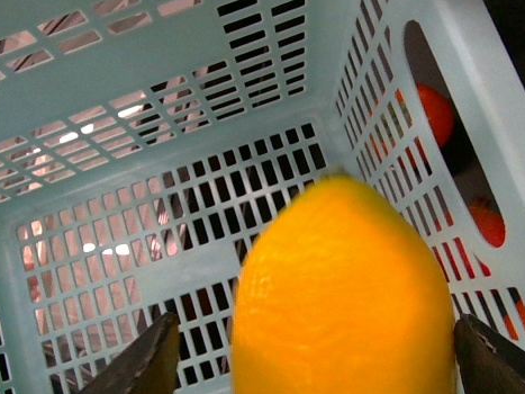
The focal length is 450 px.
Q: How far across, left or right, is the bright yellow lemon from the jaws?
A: 0.6 centimeters right
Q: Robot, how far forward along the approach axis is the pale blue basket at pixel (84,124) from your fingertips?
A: 23.3 centimeters
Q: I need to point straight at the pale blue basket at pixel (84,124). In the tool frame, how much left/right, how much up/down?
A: 14.3 centimeters left, 2.3 centimeters down
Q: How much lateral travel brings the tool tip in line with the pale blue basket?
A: 14.3 centimeters left
